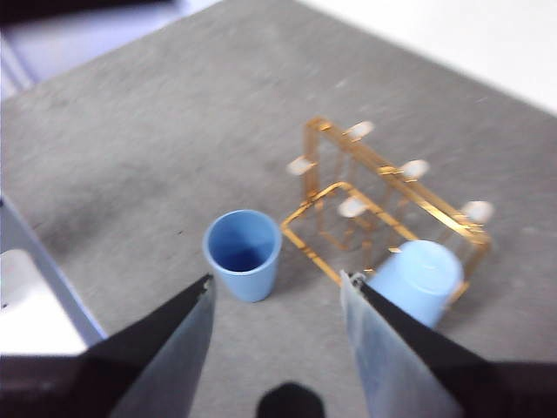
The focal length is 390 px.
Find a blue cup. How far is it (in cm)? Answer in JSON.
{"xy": [242, 241], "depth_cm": 48.7}
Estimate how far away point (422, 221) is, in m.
0.563
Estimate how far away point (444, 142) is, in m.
0.654
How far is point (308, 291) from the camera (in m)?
0.505
